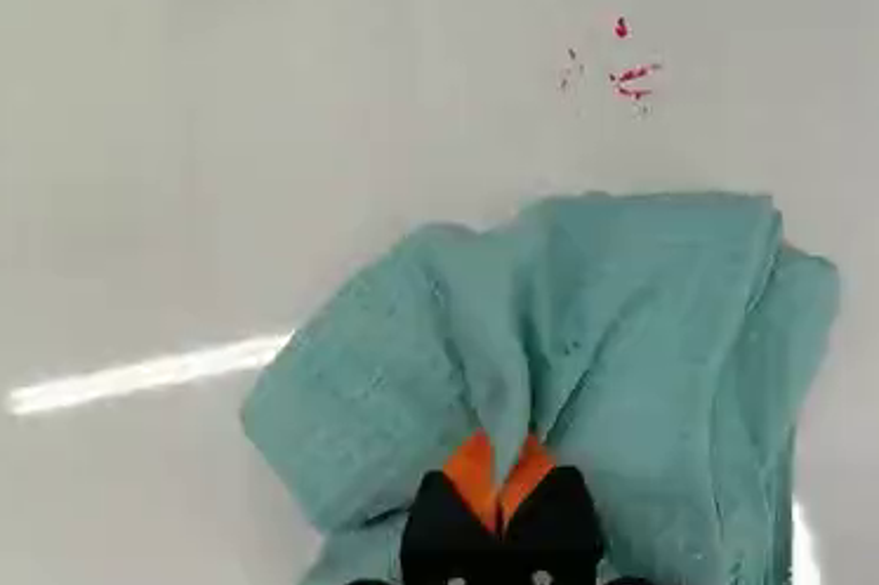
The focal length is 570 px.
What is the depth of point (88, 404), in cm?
22.4
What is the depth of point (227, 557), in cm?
21.7
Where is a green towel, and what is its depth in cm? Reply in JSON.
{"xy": [420, 355], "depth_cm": 20.9}
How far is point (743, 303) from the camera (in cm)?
21.0
